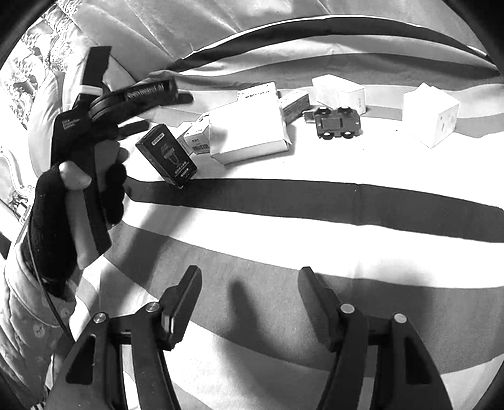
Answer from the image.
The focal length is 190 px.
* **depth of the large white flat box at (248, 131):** 19.6 centimeters
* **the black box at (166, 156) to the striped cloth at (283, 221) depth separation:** 5.6 centimeters
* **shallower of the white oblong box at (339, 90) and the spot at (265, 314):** The spot at (265, 314)
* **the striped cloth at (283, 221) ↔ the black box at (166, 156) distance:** 16.4 centimeters
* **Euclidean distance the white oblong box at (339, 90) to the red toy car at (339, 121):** 6.2 centimeters
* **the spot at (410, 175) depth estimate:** 13.7 centimeters
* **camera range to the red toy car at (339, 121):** 18.1 centimeters
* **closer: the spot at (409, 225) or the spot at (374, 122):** The spot at (409, 225)
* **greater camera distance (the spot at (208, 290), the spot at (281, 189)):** The spot at (281, 189)
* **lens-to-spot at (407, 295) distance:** 9.1 centimeters
